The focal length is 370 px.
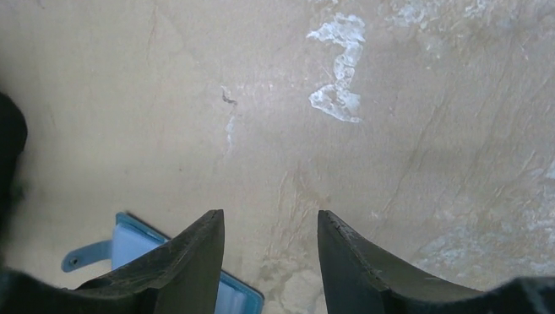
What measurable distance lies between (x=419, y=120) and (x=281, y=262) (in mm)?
137

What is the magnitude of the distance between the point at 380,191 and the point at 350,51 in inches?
3.17

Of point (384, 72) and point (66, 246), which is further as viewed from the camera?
point (66, 246)

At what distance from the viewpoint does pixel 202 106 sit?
264mm

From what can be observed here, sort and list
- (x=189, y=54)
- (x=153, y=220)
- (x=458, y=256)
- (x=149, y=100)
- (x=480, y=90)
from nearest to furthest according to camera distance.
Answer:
(x=480, y=90) → (x=458, y=256) → (x=189, y=54) → (x=149, y=100) → (x=153, y=220)

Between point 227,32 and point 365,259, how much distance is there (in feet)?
0.625

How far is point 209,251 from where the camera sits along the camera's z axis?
0.357 feet

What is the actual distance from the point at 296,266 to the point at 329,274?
0.149 meters

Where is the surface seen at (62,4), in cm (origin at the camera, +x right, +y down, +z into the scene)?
(-18.7, -13.3, 31.5)

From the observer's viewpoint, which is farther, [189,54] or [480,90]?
[189,54]

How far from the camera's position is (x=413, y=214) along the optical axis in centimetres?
20.6

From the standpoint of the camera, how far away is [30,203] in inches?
16.92

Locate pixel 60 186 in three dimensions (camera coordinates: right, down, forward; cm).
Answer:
(-23.2, 3.1, 38.7)

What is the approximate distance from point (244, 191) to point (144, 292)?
200mm

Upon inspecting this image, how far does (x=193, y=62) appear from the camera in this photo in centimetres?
25.8

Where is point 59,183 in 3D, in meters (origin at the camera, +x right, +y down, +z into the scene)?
(-0.232, 0.028, 0.386)

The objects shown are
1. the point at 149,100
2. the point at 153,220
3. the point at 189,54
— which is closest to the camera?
the point at 189,54

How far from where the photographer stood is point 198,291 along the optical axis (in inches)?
3.67

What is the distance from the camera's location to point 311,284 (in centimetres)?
25.3

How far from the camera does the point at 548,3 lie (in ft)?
0.510

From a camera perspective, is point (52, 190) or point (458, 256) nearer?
point (458, 256)

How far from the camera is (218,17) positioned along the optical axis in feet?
0.786

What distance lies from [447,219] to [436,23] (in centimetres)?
10.2
